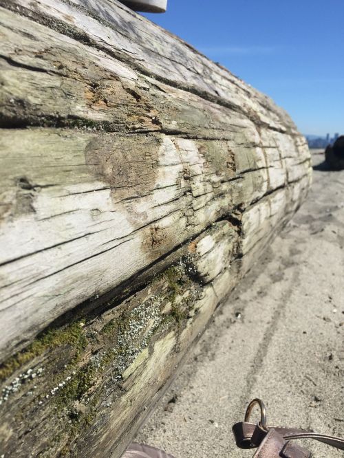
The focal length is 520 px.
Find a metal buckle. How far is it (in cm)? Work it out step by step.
Location: (261, 412)
Edges: (252, 401), (265, 430)
Span in the image = sqrt((265 - 252)^2 + (430 - 401)^2) = 32 px
Actual span ≈ 2.8 cm
Distance from the camera = focal length * actual span / span in the image = 520 * 2.8 / 32 = 45.5 cm
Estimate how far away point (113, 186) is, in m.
0.428
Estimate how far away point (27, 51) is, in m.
0.392
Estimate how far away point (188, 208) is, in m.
0.535
